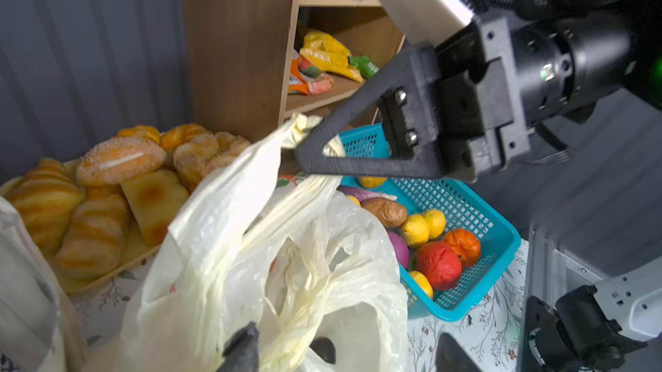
Operator: Determine the axial distance between the fingertips and the plastic bag at (x=198, y=297). Use millimetres.
Robot: 22 millimeters
Operator: What lateral correction lines the TCP up with the plastic bag at (x=198, y=297), in millimetres?
Robot: left by 57 millimeters
